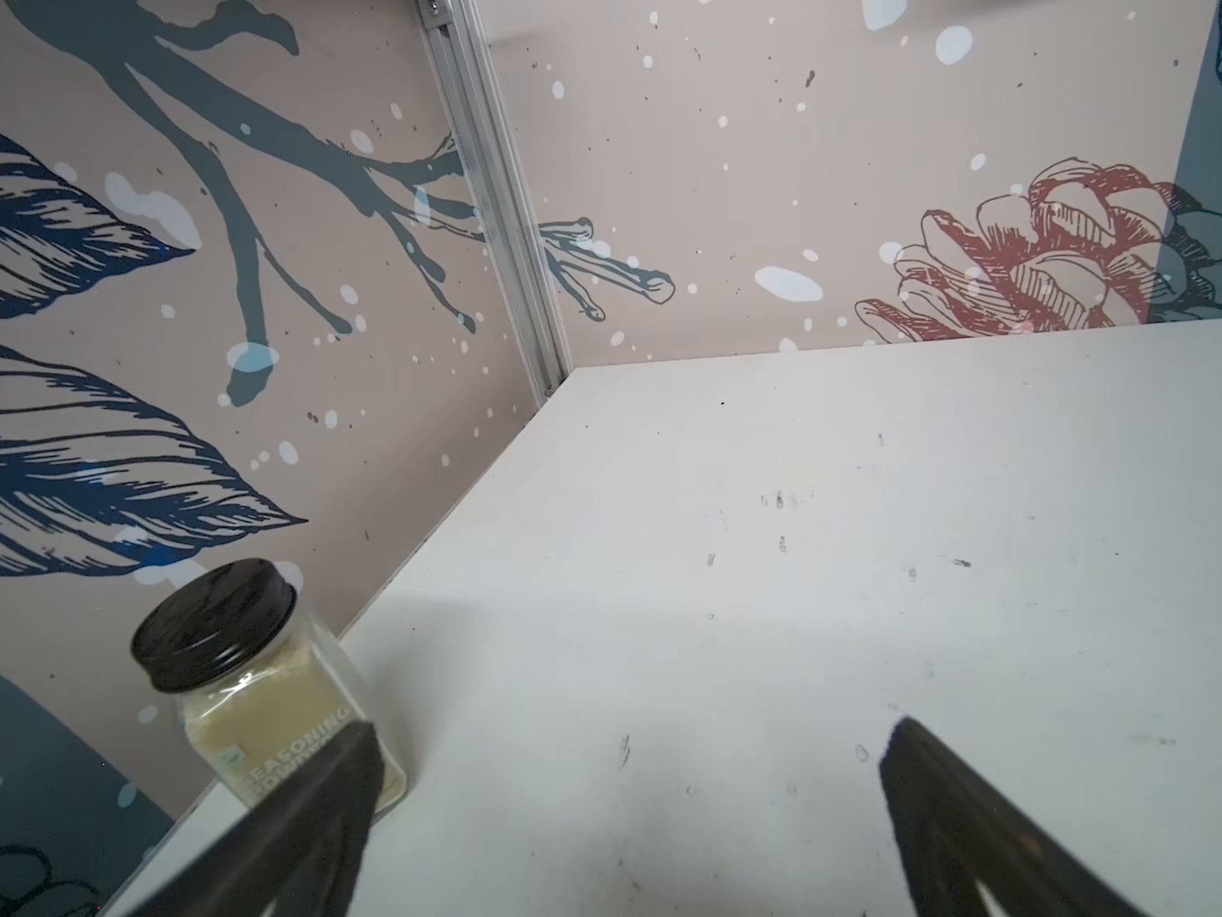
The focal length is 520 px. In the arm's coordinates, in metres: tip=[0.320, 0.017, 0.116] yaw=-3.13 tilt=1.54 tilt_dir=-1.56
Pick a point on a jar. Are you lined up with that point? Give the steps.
Jar: at (260, 679)
Going straight down, the gripper lands: below the picture
Error right in the picture ~ -0.124 m
Error up in the picture ~ 0.056 m
Picture right, in the arm's axes = (cos(yaw), sin(yaw)) = (cos(-3.13), sin(-3.13)) = (-1.000, -0.012)
Picture up, in the arm's axes = (-sin(yaw), cos(yaw)) = (0.012, -1.000)
Move = error right * picture right + error up * picture up = -0.124 * (-1.000, -0.012) + 0.056 * (0.012, -1.000) = (0.125, -0.055) m
New position = tip + move = (0.320, 0.017) + (0.125, -0.055) = (0.445, -0.038) m
Distance to move = sqrt(0.125**2 + (-0.055)**2) = 0.137 m
Lined up (within 0.02 m)? 0.137 >= 0.02, so no
